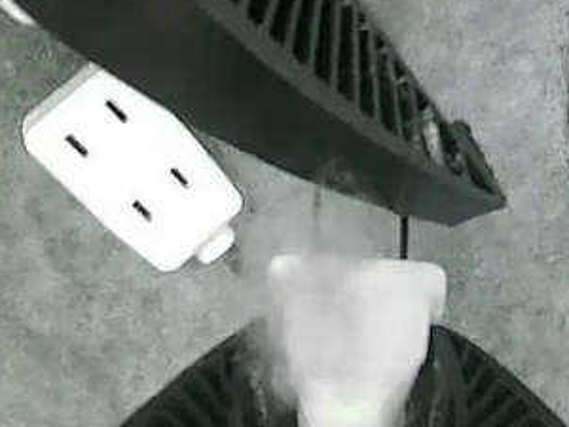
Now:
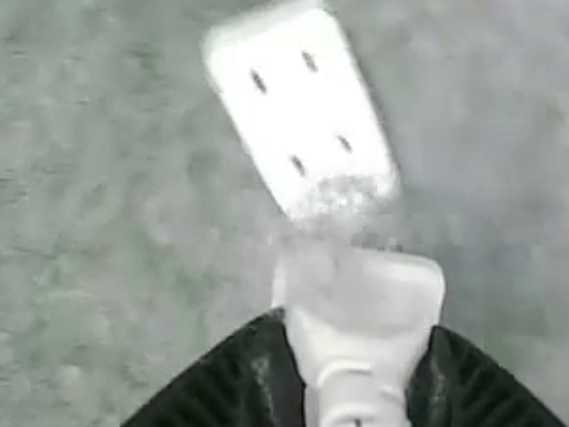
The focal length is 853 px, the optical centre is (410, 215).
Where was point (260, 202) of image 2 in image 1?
[130, 260]
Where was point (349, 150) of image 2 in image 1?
[185, 182]
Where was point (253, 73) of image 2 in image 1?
[69, 138]
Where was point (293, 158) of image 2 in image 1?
[135, 204]
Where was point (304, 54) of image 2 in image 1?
[110, 105]
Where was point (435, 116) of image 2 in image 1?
hidden
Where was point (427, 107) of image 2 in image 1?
hidden
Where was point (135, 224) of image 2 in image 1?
[17, 321]
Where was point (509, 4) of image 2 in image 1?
hidden
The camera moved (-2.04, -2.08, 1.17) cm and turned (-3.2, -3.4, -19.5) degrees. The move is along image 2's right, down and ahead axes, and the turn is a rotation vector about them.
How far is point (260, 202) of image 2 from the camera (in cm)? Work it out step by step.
Same point in image 1: (130, 260)
Lens distortion: small
With the camera's turn undone = (130, 260) rotated by (3.2, 3.4, 19.5) degrees = (193, 127)
Shift in y = 127 - 202 = -75 px
Pixels from centre = 127 - 215 = -88 px
Depth = (focal length * move down - pixels from centre * move ahead) / shift = (853 * (-2.08) - (-88) * 1.17) / (-75) = (-1774.24 - (-102.96)) / (-75) = -1671.28 / (-75) = 22.3 cm
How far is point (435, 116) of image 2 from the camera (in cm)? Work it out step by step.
Same point in image 1: hidden, so can't triangulate
Estimated depth ≈ 22.3 cm
